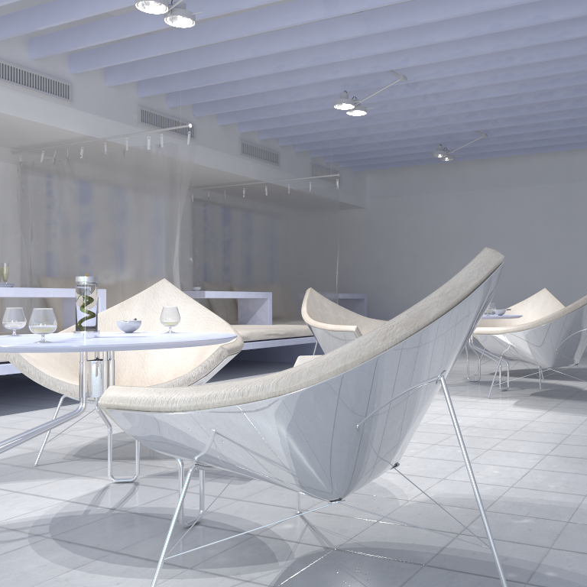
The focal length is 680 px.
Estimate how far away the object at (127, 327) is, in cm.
237.5
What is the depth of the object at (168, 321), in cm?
234.7
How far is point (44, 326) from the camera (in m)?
1.765
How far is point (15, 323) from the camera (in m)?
2.138
